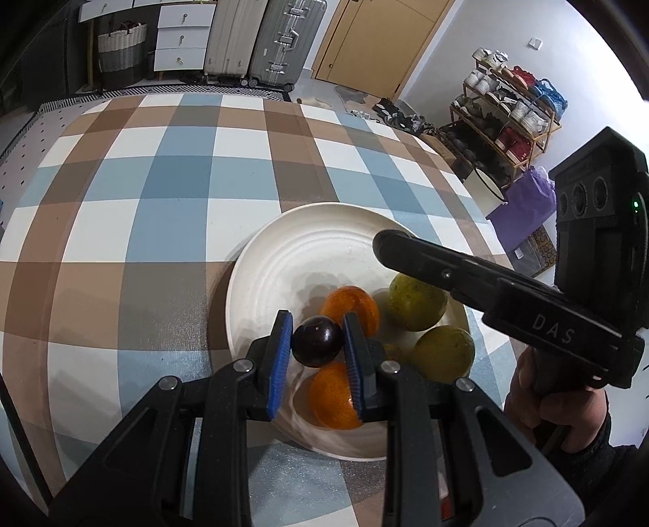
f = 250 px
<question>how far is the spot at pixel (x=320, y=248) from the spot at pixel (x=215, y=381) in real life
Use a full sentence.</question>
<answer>The spot at pixel (x=215, y=381) and the spot at pixel (x=320, y=248) sit about 18.2 cm from each other.</answer>
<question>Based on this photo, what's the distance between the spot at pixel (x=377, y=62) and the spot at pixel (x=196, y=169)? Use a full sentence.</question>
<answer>Between the spot at pixel (x=377, y=62) and the spot at pixel (x=196, y=169), the distance is 283.9 cm.</answer>
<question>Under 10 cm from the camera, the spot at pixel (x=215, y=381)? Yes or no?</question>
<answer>Yes.</answer>
